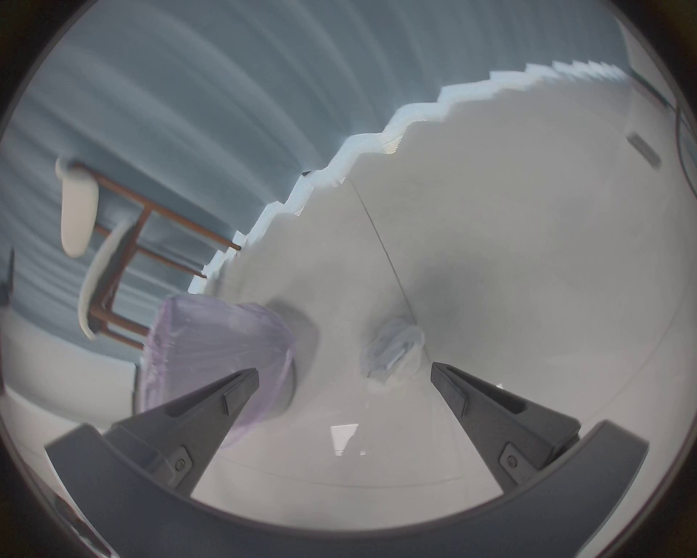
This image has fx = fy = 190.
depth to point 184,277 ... 80 cm
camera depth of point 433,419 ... 20 cm
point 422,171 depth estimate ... 34 cm
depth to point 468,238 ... 25 cm
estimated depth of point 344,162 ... 51 cm
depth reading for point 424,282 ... 28 cm
